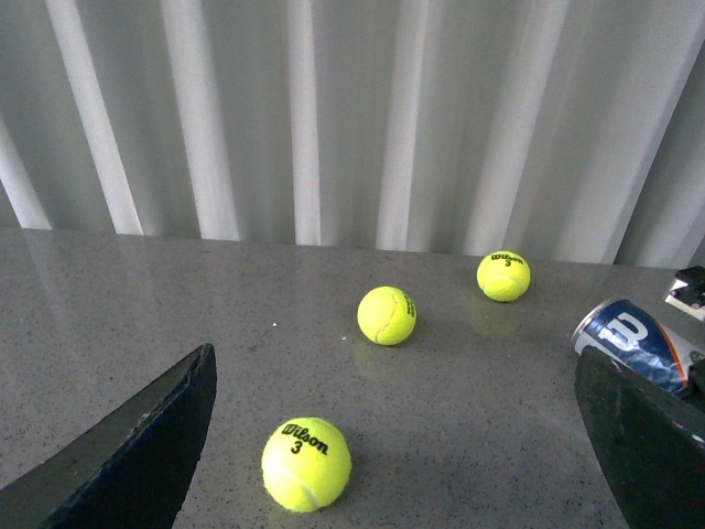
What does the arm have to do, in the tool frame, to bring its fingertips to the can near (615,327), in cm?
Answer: Move 21.5 centimetres to the right, 15.7 centimetres down and 21.8 centimetres forward.
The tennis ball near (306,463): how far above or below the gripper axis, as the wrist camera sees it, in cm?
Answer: The tennis ball near (306,463) is 20.4 centimetres down.
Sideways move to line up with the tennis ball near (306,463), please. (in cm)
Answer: Something like 4.1 centimetres to the left.
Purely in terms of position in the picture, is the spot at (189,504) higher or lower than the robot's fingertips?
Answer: The spot at (189,504) is lower in the picture.
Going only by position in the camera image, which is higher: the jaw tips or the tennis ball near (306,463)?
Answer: In the camera image, the jaw tips appear higher than the tennis ball near (306,463).
